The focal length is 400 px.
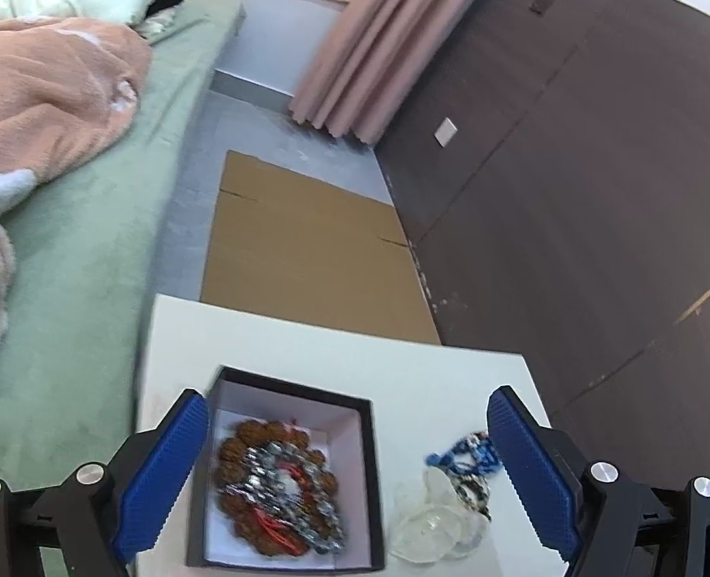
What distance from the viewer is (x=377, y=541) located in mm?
204

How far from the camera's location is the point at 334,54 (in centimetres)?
134.8

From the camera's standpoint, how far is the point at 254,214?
1141 millimetres

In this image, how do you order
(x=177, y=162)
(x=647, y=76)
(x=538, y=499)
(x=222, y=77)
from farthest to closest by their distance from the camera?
(x=222, y=77), (x=647, y=76), (x=177, y=162), (x=538, y=499)

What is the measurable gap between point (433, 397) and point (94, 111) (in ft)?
1.619

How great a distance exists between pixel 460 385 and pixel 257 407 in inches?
9.45

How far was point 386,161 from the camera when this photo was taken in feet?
5.703

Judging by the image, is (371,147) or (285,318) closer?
(285,318)

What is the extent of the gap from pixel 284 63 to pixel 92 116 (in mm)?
1382

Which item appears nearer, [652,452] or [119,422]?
[119,422]

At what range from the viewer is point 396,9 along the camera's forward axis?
4.137ft

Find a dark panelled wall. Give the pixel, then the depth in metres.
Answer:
(637,195), 0.704 metres

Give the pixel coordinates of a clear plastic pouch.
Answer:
[430, 525]

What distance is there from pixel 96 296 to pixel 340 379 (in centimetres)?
21.8

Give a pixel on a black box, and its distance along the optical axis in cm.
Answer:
[375,493], 22.6 cm

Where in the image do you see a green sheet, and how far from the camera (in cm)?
[100, 272], 28.1 cm

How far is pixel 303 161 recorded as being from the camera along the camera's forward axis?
4.865 ft

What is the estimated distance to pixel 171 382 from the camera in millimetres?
258

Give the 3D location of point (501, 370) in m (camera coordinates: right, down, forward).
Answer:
(0.183, 0.101, 0.466)

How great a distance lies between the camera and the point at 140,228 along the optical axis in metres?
0.339

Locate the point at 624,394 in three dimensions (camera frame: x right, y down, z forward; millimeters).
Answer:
(547, 214, 653)
